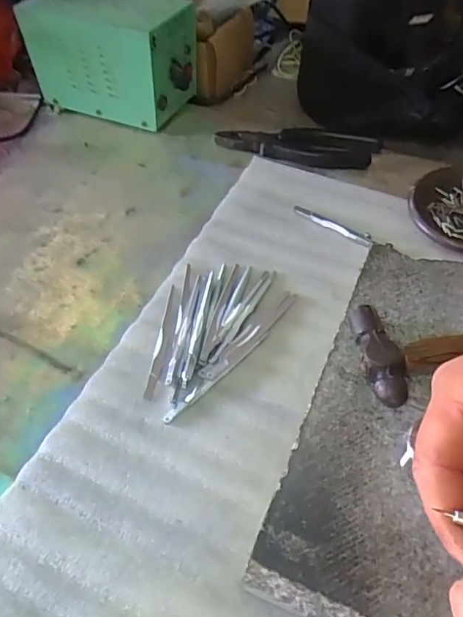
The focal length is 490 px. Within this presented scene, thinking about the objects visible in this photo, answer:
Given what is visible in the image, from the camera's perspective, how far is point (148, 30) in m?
0.472

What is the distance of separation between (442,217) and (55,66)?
0.438 m

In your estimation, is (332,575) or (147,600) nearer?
(332,575)

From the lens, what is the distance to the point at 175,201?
18.86 inches

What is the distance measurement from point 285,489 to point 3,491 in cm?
18.9

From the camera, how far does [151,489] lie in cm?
30.8

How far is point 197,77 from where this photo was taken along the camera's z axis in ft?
1.889

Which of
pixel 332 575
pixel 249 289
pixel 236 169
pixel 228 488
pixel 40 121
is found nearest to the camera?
pixel 332 575

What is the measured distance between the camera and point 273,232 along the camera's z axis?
0.443 meters

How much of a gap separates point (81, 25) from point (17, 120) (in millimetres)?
143

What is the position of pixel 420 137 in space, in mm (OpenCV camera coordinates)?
(204, -184, 523)

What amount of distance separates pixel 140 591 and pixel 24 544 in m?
0.077

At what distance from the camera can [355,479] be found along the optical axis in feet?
0.820

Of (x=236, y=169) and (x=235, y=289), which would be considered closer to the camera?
(x=235, y=289)

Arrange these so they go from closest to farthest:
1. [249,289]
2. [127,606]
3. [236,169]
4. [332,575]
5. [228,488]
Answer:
[332,575] < [127,606] < [228,488] < [249,289] < [236,169]

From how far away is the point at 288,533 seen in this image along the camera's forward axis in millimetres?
236

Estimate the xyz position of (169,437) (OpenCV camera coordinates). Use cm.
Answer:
(-4.1, 8.7, 32.8)

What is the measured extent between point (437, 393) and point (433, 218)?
0.913ft

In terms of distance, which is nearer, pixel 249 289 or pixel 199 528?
pixel 199 528

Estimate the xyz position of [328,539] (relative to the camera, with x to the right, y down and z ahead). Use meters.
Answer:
(0.047, 0.113, 0.234)

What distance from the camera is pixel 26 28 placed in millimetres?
534

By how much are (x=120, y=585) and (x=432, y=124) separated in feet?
1.664

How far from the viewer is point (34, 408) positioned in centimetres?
35.2
